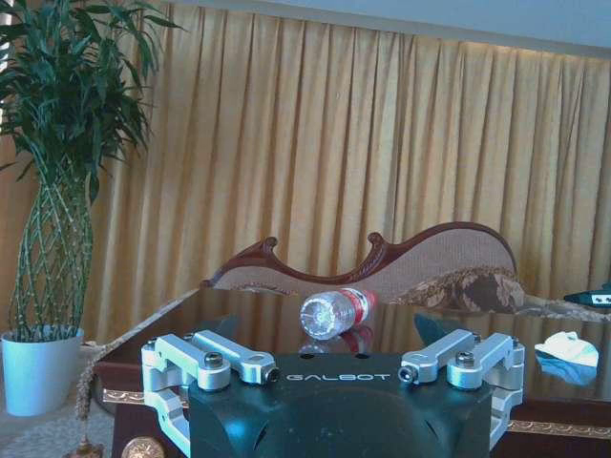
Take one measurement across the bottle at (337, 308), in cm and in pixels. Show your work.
Real size ≈ 5.7 cm
Edge pixels: (334, 291), (342, 331)
Apparent size = √((342 - 334)² + (331 - 291)²) = 41 px
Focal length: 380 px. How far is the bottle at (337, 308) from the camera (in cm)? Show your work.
Distance = focal length × real size / apparent size = 380 × 5.7 / 41 = 52.8 cm
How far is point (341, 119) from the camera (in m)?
2.527
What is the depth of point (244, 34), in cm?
247.7
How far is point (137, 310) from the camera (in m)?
2.440
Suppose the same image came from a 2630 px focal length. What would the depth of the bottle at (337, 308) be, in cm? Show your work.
Distance = focal length × real size / apparent size = 2630 × 5.7 / 41 = 365.6 cm
